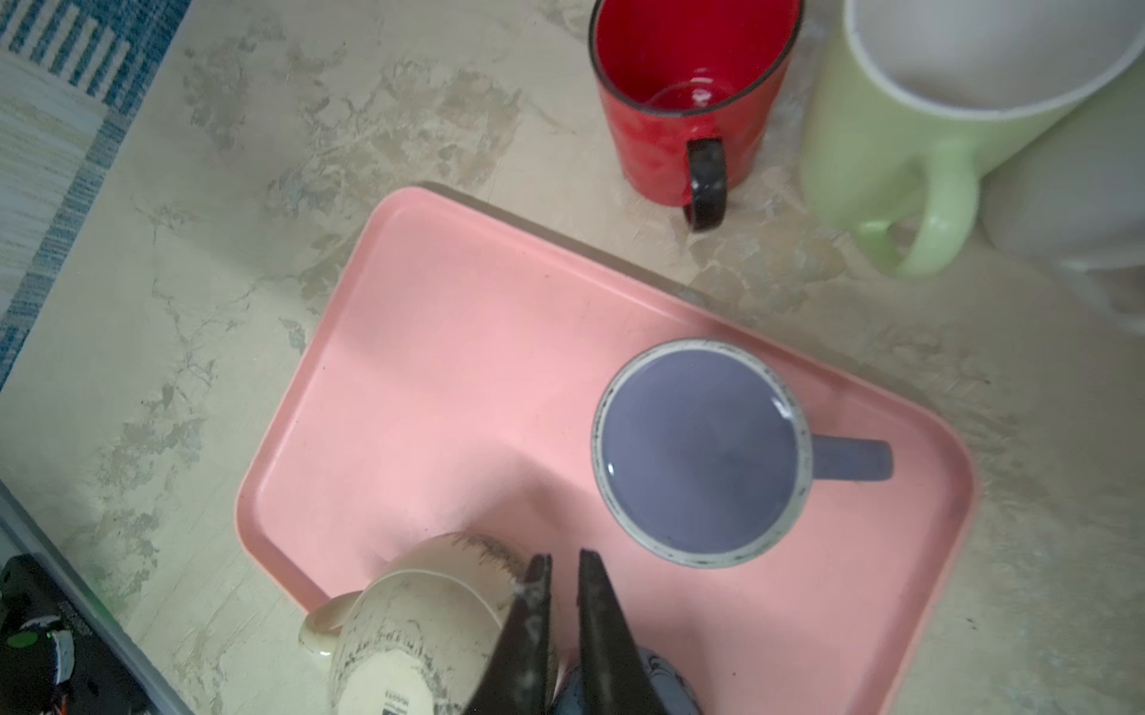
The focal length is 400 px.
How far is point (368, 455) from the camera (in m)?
0.277
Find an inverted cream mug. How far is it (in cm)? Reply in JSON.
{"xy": [403, 632], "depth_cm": 15.9}
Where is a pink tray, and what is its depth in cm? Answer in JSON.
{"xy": [434, 371], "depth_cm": 27.3}
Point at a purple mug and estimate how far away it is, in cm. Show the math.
Pixel: (699, 451)
Edges: (663, 558), (781, 383)
Apparent span = √((781 - 663)² + (558 - 383)²) = 211 px
Actual span ≈ 6.9 cm
Depth = focal length × actual span / apparent span = 400 × 6.9 / 211 = 13.1 cm
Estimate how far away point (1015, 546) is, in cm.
18.2
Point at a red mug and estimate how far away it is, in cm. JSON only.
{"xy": [670, 142], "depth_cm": 18.0}
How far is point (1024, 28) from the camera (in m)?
0.150
